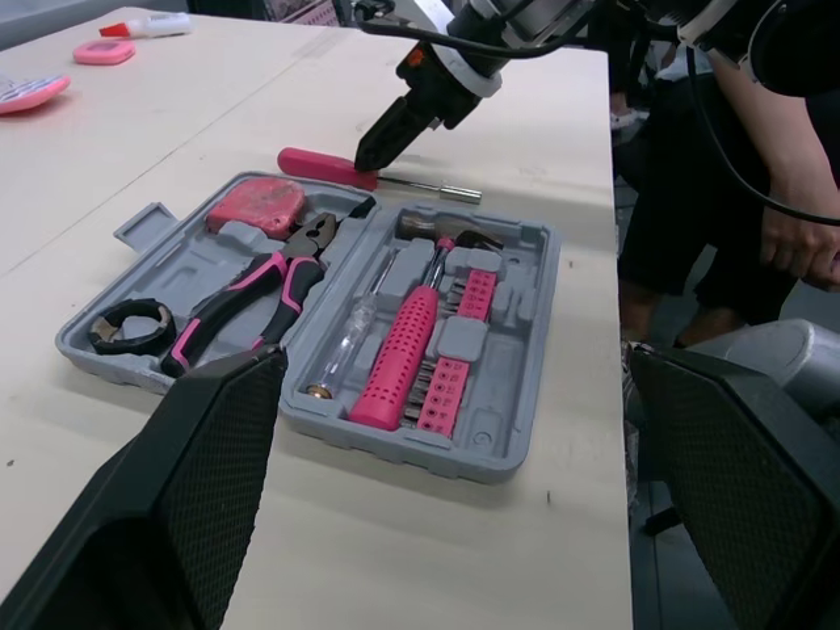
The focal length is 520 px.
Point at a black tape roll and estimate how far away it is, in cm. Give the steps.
Position in the image: (109, 320)
Edge pixels: (91, 327), (175, 327)
Size in the image = 175 - 91 = 84 px
Real size ≈ 4.4 cm
Distance = focal length * real size / size in the image = 520 * 4.4 / 84 = 27.2 cm
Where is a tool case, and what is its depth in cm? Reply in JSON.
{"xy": [185, 263], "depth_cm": 32.3}
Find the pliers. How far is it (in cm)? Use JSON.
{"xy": [293, 268], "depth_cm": 31.1}
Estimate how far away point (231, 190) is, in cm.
37.5
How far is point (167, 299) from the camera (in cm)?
29.8
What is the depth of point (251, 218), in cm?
35.0
